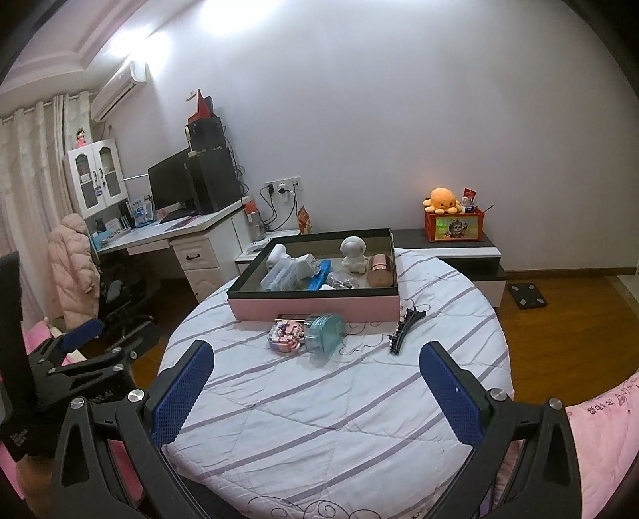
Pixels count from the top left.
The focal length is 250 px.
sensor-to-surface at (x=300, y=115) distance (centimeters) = 124.2
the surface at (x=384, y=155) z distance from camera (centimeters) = 125.8
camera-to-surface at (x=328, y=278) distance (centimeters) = 45.1
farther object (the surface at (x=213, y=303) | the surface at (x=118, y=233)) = surface at (x=118, y=233)
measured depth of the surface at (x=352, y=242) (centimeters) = 46.5
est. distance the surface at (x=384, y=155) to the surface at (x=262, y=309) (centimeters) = 122.9
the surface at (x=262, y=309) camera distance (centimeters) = 39.8
